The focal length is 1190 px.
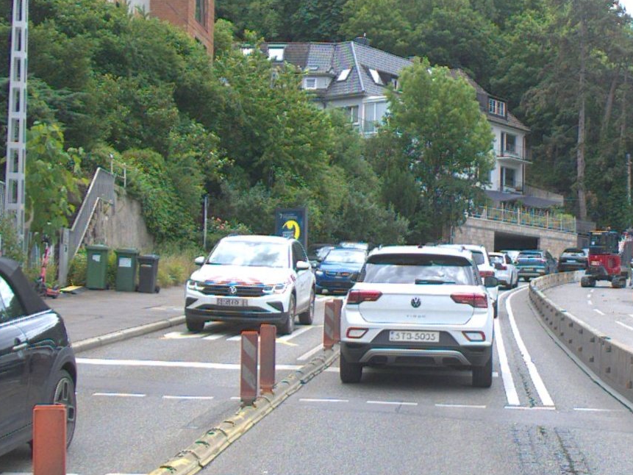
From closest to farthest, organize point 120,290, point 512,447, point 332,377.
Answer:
point 512,447, point 332,377, point 120,290

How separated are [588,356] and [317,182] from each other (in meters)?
36.0

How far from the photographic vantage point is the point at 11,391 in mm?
7847

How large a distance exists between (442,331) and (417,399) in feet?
2.43

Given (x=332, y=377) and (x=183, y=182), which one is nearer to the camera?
(x=332, y=377)

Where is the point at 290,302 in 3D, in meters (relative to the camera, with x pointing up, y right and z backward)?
(-1.08, -0.44, -20.72)

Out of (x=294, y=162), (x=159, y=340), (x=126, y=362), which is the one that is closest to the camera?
(x=126, y=362)

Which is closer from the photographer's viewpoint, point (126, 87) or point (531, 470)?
point (531, 470)

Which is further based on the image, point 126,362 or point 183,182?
point 183,182

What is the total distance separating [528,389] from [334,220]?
133ft

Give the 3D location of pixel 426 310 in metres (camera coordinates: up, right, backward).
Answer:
(-0.74, 1.17, -12.63)

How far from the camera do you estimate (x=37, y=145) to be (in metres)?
27.1

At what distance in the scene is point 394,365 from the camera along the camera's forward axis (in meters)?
12.7

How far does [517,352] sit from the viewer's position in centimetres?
1811

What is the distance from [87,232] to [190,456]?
24.9 meters

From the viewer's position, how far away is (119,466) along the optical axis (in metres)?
8.46

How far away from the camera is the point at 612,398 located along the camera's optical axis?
1273 cm

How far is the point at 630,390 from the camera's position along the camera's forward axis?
12.6 m

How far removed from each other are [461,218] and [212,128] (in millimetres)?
29382

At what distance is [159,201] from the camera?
4022 cm

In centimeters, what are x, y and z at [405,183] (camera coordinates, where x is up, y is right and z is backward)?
(296, 513, -6808)

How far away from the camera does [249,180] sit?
2051 inches

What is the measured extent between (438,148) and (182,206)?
1364 inches
